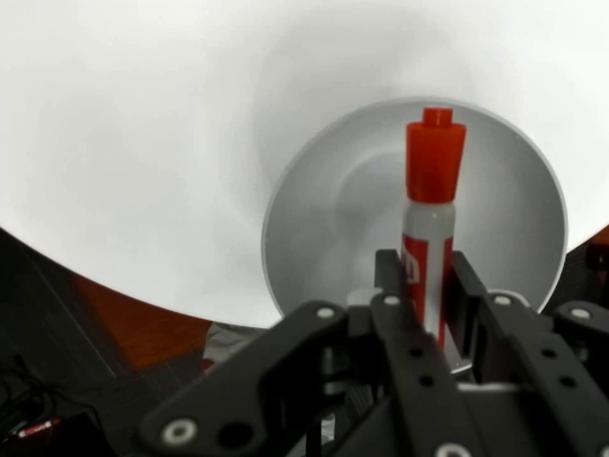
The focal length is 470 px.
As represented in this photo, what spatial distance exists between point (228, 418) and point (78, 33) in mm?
272

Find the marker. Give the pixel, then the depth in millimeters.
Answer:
(431,167), 144 millimeters

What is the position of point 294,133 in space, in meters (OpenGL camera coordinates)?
(-0.006, 0.062, -0.303)

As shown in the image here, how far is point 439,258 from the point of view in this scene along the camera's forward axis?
5.92 inches

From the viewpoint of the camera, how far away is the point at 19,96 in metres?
0.29

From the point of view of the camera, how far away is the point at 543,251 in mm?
269

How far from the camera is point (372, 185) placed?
1.018 ft

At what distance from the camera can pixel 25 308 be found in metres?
1.17

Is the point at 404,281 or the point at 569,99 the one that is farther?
the point at 569,99

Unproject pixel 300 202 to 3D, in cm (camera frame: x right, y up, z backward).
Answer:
(-0.2, 1.6, -28.8)

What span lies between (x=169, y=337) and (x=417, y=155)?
3.836 feet

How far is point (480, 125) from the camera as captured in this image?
251 mm

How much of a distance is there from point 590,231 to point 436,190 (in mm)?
260

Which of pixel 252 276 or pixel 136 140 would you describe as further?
pixel 252 276

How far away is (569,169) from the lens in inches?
12.56

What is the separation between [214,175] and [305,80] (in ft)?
0.28

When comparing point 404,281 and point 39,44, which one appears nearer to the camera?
point 404,281

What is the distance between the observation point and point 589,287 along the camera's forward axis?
1.18 metres
